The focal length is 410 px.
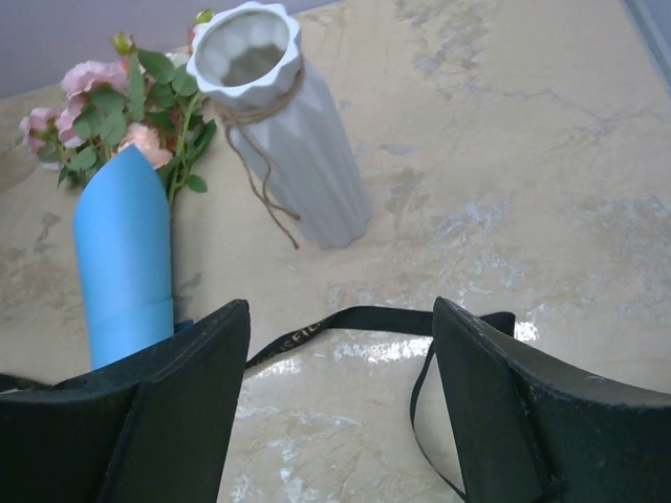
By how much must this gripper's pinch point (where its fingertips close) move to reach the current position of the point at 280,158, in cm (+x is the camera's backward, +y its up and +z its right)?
(-13.2, 8.6, -4.2)

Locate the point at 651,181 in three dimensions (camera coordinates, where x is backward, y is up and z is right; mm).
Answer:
(-397, 74, 300)

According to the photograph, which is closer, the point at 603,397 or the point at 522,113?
the point at 603,397

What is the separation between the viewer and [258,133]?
26.1 centimetres

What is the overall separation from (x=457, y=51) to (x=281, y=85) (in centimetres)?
34.6

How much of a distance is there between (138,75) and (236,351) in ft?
1.568

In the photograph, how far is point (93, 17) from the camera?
54.2 cm

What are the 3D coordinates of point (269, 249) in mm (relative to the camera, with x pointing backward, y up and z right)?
(-461, 9, -82)

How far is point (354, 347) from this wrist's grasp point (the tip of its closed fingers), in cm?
26.6

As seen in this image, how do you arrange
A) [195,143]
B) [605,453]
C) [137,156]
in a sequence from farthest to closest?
[195,143]
[137,156]
[605,453]

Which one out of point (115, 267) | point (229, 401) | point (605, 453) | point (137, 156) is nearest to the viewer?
point (605, 453)

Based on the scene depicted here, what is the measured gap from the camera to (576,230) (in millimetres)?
397

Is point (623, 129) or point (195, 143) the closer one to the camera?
point (623, 129)

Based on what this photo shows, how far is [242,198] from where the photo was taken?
49.1 cm

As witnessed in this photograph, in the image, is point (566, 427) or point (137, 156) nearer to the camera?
point (566, 427)

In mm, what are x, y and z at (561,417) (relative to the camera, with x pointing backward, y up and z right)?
(-62, -24, 33)

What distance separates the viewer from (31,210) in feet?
1.822

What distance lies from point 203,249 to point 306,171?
228 millimetres

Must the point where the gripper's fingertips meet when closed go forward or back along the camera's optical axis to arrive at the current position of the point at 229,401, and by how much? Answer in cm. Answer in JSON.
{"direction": "back", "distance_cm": 2.7}

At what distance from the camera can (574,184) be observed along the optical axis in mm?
412

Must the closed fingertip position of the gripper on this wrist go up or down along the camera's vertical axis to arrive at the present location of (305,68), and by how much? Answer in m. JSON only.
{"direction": "up", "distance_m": 0.136}

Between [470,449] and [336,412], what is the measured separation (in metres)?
0.302

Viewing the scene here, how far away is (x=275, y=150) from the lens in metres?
0.274

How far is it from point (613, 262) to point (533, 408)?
380 mm

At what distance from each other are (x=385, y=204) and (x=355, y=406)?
0.209 m

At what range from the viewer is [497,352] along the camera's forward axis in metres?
0.093

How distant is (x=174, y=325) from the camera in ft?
1.471
